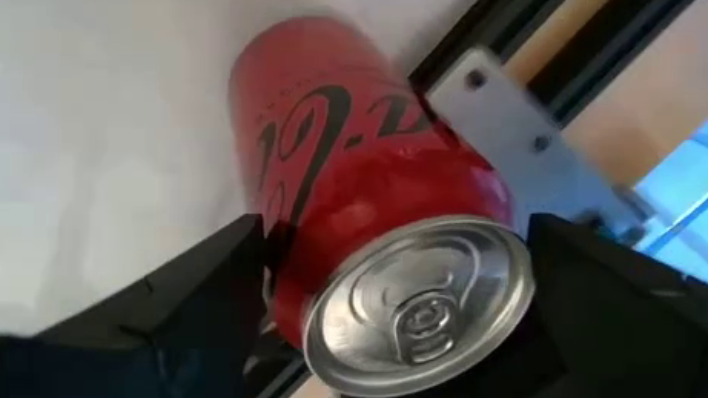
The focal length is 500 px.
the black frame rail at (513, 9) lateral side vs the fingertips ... Right.
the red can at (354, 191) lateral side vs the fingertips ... Left.
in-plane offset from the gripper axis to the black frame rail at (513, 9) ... Right by 6 cm, up by 4 cm.
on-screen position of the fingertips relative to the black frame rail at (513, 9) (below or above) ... Below.
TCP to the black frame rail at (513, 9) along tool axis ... 12 cm.
